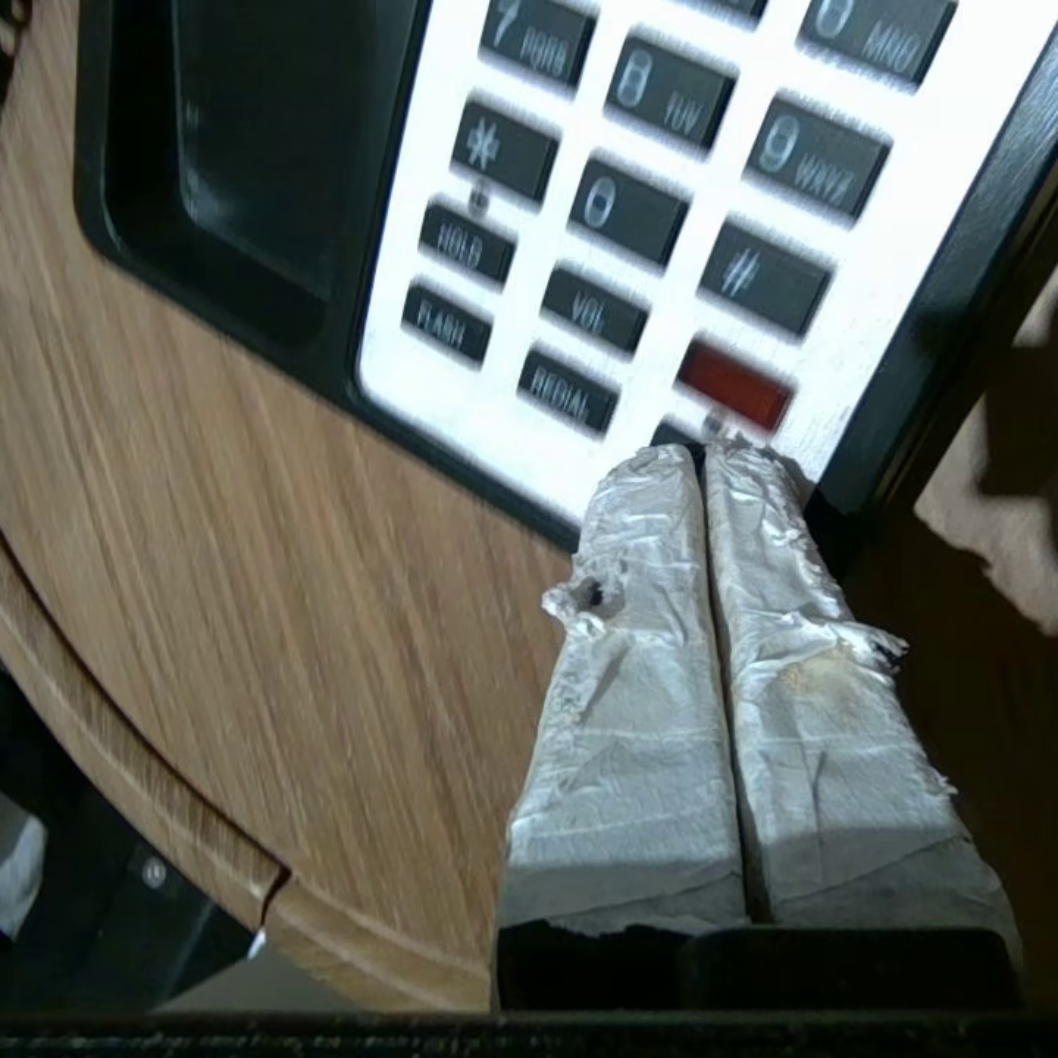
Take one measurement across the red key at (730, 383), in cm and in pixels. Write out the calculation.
Real size ≈ 1.5 cm
Edge pixels: (684, 359), (783, 411)
Apparent size = √((783 - 684)² + (411 - 359)²) = 112 px
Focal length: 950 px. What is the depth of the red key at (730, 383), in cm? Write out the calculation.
Depth = focal length × real size / apparent size = 950 × 1.5 / 112 = 12.7 cm
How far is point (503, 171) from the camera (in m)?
0.131
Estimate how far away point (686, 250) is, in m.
0.122
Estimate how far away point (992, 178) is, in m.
0.103
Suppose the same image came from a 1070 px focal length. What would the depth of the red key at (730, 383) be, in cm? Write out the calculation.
Depth = focal length × real size / apparent size = 1070 × 1.5 / 112 = 14.3 cm
